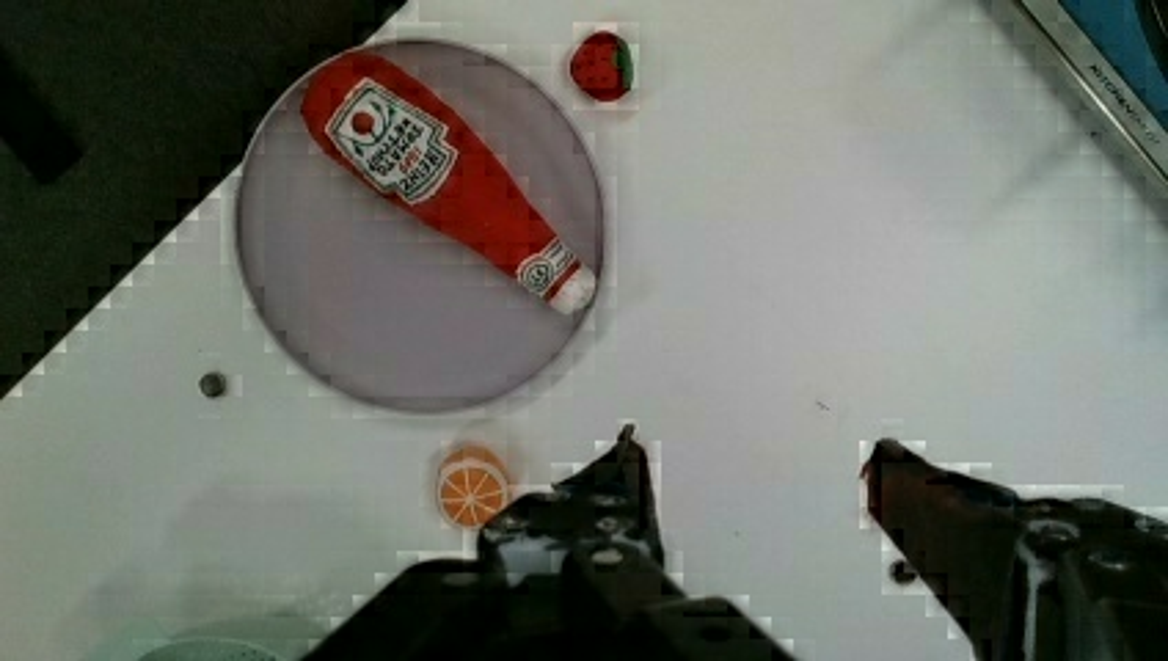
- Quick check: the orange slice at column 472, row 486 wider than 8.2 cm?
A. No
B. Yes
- A. No
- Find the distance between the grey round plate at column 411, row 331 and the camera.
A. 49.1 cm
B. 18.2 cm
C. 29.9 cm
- A. 49.1 cm
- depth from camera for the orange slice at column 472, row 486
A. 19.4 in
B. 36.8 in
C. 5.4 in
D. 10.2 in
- A. 19.4 in
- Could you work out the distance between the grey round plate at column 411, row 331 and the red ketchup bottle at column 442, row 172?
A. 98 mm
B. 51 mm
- A. 98 mm
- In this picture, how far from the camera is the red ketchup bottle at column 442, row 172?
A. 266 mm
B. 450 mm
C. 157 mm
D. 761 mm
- B. 450 mm
